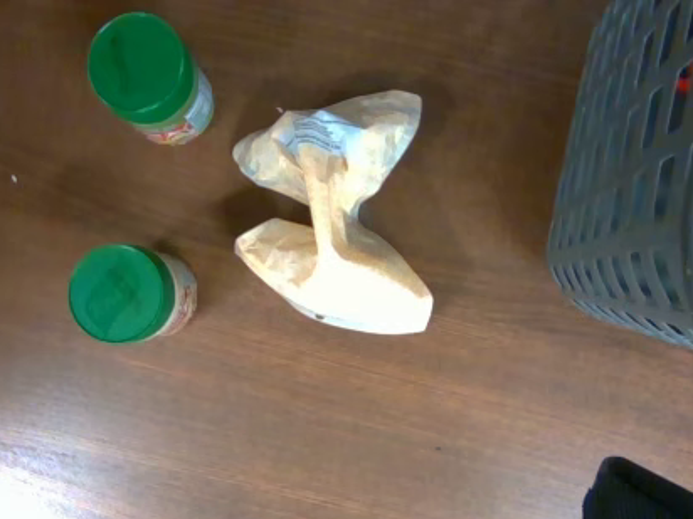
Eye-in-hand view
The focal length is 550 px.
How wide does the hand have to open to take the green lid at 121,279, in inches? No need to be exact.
3 inches

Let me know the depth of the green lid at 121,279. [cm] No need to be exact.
35 centimeters

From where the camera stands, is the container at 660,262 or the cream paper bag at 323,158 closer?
The container

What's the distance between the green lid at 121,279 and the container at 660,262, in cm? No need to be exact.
29 centimeters

